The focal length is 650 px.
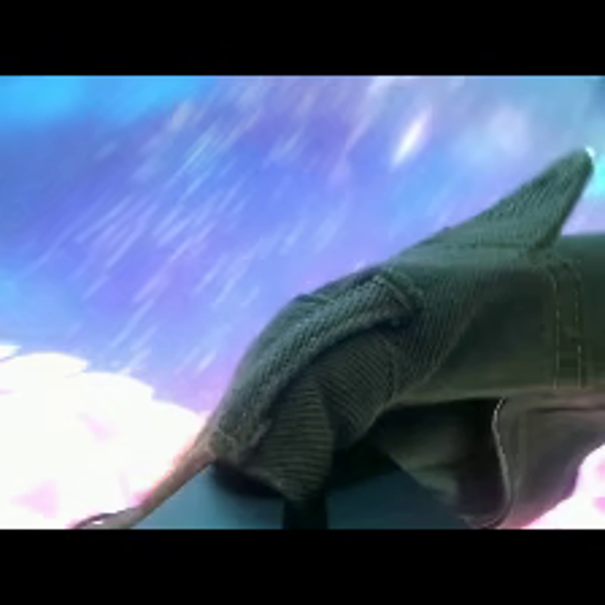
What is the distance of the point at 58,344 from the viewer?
0.659 meters

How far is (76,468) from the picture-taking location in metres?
0.608

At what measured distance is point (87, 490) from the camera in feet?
1.967

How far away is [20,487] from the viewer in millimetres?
596

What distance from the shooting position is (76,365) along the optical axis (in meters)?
0.653

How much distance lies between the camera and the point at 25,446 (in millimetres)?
614

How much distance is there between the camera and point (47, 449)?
2.014ft
